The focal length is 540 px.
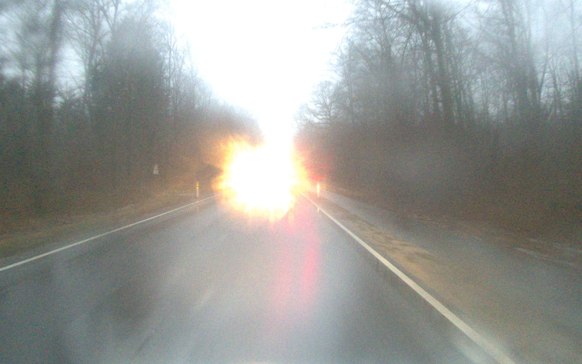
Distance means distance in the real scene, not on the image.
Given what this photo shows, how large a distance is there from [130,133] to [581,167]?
4659 cm

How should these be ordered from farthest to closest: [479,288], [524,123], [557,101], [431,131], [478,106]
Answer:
[431,131] → [478,106] → [524,123] → [557,101] → [479,288]

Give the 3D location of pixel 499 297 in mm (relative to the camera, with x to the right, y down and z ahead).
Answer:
(2845, 1507, 7379)

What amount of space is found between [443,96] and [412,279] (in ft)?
77.6

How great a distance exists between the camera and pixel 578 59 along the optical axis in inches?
640

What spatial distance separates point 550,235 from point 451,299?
11.6 m

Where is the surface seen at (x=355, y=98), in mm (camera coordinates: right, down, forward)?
(5097, -6303, 42725)

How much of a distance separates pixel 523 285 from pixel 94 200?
1054 inches

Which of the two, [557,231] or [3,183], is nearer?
[557,231]

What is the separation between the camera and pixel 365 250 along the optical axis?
11.5 meters

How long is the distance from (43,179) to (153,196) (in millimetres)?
11531

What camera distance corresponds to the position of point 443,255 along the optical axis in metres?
11.3

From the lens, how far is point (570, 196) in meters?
17.3

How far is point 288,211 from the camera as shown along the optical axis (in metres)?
29.9

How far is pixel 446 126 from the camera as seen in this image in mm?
30011

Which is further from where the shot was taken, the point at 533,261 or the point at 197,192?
the point at 197,192

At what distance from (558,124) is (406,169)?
16.7 metres

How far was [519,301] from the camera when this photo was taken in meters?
7.16

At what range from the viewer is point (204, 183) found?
37612mm

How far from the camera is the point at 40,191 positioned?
29591mm

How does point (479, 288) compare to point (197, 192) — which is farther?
point (197, 192)

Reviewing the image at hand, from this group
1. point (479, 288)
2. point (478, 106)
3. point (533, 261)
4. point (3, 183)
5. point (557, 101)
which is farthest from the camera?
point (478, 106)

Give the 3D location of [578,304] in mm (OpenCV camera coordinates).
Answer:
(3829, 1554, 7191)
